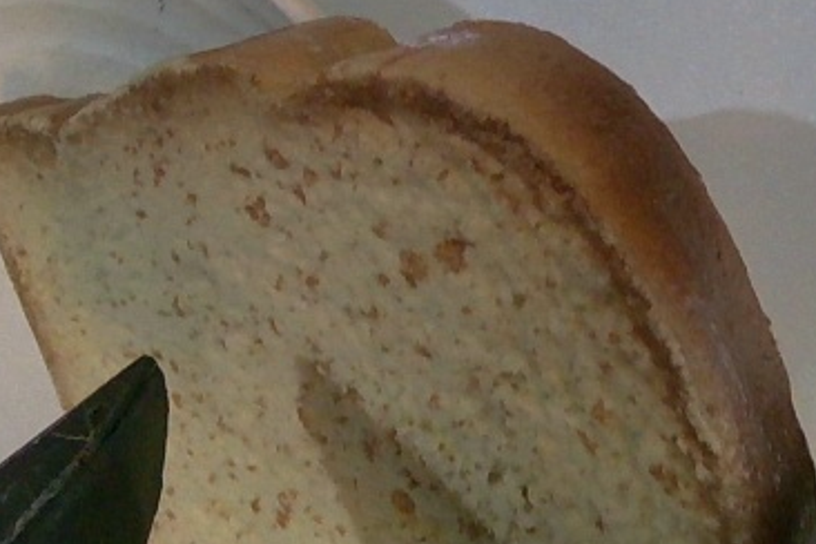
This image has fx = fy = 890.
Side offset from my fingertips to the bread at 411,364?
0.013 m left
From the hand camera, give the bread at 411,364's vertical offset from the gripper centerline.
0.003 m up
